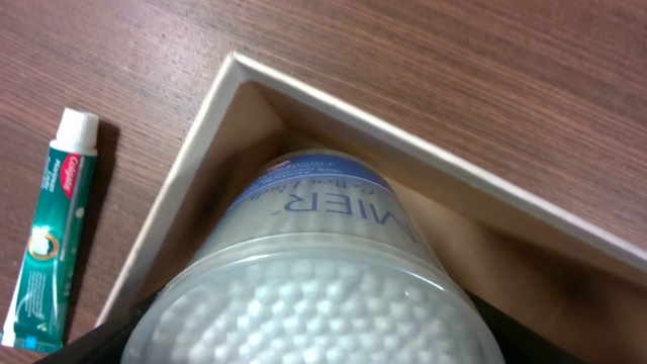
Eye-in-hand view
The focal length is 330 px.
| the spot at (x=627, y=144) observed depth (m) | 0.182 |
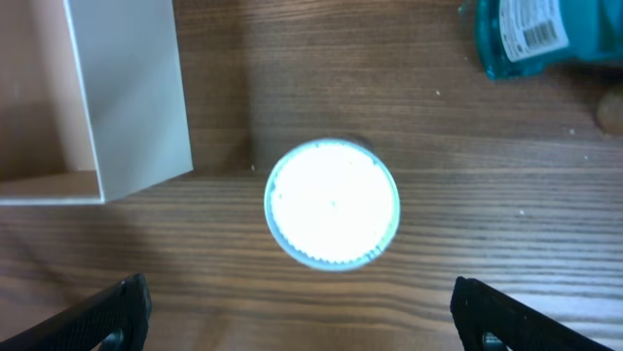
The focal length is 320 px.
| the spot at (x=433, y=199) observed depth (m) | 0.255 |
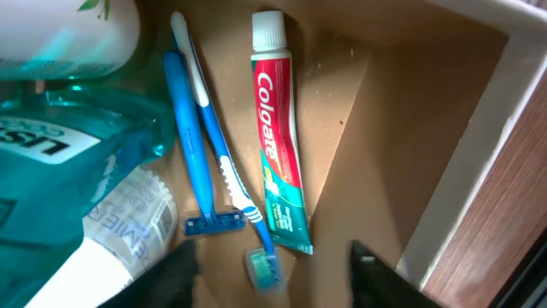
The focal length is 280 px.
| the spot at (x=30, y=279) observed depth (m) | 0.064 |
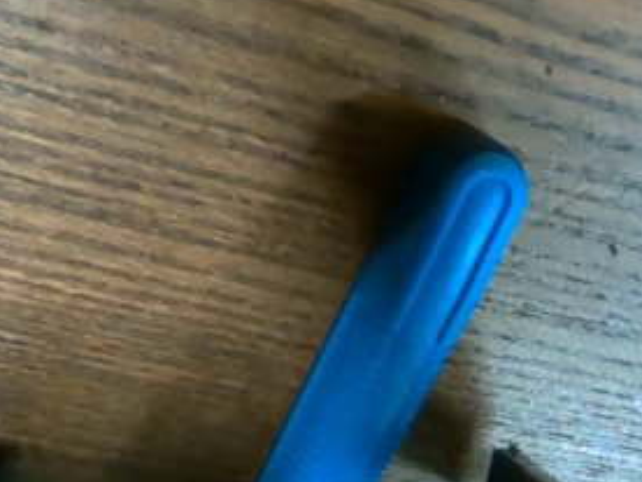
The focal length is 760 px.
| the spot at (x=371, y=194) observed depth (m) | 0.085 |
